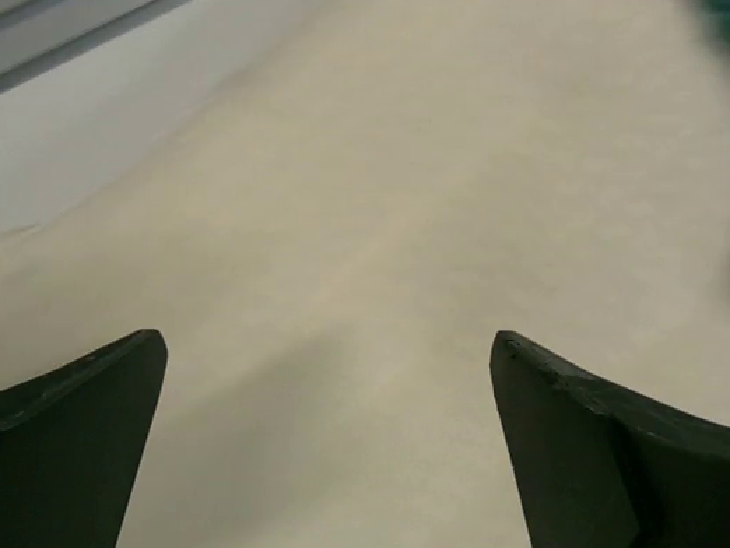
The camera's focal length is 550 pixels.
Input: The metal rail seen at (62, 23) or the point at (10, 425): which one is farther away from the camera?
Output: The metal rail seen at (62, 23).
